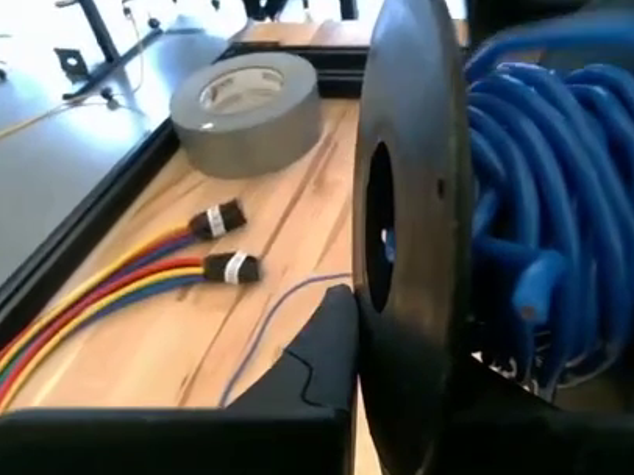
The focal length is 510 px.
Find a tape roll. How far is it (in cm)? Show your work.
Position in the image: (245, 102)
Edges: (176, 133), (319, 98)
Span in the image = sqrt((319 - 176)**2 + (133 - 98)**2) = 147 px
True span ~ 12.8 cm
Depth = focal length * true span / span in the image = 510 * 12.8 / 147 = 44.4 cm
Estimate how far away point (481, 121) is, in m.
0.085
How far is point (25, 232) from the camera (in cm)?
179.7
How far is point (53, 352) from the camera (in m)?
0.340
